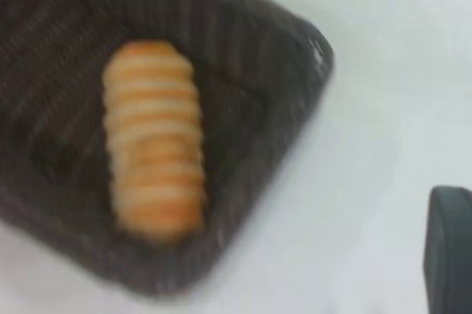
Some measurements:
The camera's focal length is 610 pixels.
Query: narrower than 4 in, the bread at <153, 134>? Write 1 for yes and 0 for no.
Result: 1
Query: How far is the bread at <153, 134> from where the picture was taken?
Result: around 0.395 m
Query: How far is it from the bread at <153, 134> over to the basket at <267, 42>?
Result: around 0.096 m
